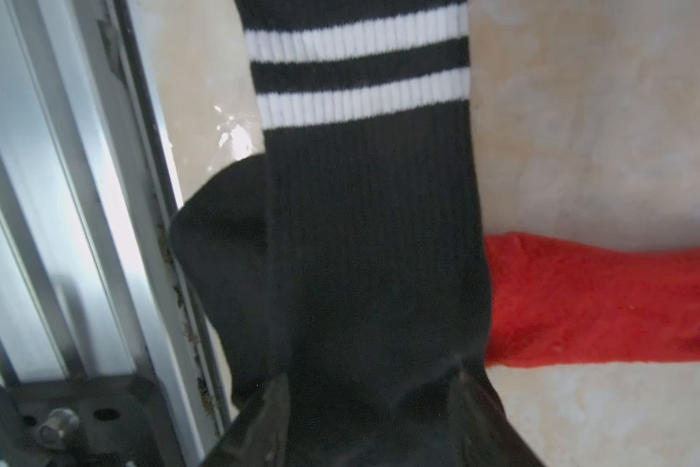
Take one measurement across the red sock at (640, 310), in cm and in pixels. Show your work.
True size ≈ 4.2 cm
Endpoints: (640, 253), (640, 360)
Size in the image = 360 − 253 = 107 px
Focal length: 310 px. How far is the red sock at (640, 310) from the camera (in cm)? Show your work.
Distance from the camera = focal length × true size / size in the image = 310 × 4.2 / 107 = 12.2 cm
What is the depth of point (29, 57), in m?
0.104
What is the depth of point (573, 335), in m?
0.118
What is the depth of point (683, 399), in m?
0.149
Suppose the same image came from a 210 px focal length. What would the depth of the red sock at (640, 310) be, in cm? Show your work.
Distance from the camera = focal length × true size / size in the image = 210 × 4.2 / 107 = 8.2 cm
